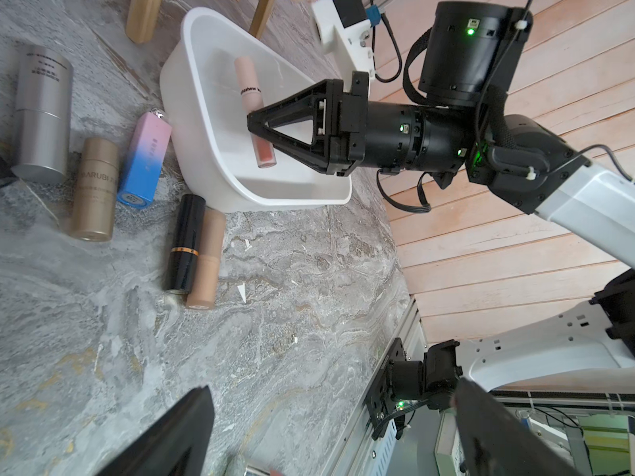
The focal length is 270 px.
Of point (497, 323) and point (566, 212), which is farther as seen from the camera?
point (497, 323)

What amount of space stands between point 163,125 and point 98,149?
53 mm

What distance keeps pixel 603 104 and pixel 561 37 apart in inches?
5.98

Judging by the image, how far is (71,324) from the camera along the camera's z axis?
0.546 ft

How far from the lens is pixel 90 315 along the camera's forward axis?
0.17 m

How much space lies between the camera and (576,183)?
0.679 ft

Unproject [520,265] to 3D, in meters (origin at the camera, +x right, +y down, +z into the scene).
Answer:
(0.495, 0.063, 0.617)

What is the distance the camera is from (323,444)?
1.029 feet

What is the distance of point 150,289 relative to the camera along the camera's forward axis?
205 mm

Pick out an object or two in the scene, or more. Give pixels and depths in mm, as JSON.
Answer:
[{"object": "pink lipstick", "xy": [249, 89], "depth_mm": 242}, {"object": "storage box", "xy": [206, 136], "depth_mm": 200}]

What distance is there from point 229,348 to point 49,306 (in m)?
0.12

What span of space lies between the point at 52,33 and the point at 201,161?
119mm

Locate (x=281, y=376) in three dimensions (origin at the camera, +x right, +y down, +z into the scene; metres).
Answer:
(-0.038, 0.139, 0.287)

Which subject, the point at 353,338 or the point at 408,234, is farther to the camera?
the point at 408,234

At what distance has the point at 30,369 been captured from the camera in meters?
0.15

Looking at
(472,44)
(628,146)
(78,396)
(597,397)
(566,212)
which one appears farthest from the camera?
(597,397)

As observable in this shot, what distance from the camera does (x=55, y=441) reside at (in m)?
0.15

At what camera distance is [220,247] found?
24.2 centimetres
